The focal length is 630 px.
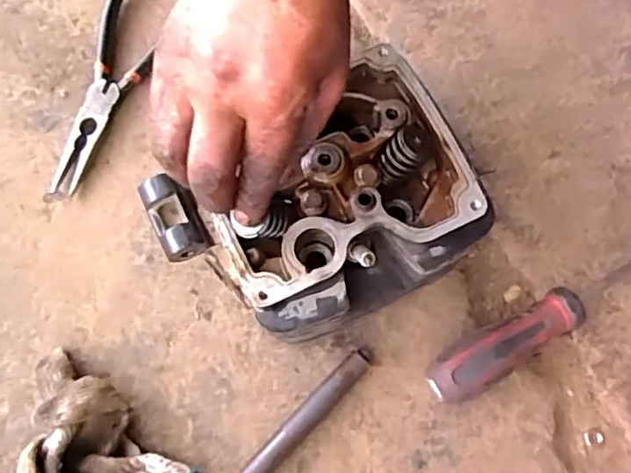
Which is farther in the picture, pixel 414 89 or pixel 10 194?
pixel 10 194

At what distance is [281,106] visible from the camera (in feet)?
0.951

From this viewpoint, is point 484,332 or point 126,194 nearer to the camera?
point 484,332

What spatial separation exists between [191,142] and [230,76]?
3.9 cm

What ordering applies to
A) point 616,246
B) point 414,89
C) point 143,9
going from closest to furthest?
point 414,89 < point 616,246 < point 143,9

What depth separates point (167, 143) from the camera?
307mm

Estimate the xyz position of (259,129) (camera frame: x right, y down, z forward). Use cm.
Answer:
(-2.7, -5.1, 30.3)

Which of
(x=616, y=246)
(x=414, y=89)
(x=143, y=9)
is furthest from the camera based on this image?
(x=143, y=9)

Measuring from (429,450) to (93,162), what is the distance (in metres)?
0.319

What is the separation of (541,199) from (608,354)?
0.122 meters

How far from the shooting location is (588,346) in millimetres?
440

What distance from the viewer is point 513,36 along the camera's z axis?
1.660 ft

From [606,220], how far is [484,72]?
14.8 centimetres

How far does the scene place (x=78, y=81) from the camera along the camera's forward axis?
1.634ft

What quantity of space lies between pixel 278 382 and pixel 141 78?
0.254m

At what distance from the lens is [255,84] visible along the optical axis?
0.931ft

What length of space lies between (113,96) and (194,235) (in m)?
0.180

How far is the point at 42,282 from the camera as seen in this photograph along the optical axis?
1.506ft

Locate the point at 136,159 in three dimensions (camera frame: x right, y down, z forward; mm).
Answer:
(-135, -58, 479)

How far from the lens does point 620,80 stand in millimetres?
494

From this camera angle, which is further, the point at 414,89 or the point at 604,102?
the point at 604,102

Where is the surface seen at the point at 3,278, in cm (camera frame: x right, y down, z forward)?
(-22.4, 3.1, 46.0)

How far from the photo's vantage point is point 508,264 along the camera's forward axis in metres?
0.463
